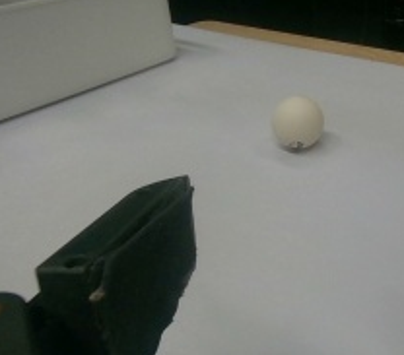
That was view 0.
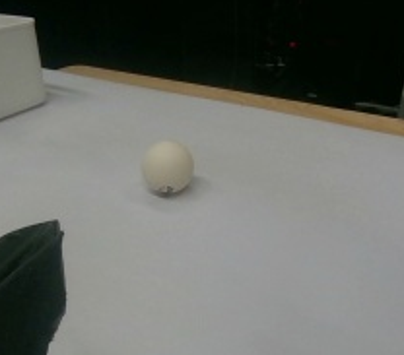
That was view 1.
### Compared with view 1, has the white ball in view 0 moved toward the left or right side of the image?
Right.

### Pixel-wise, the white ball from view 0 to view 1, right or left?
Left.

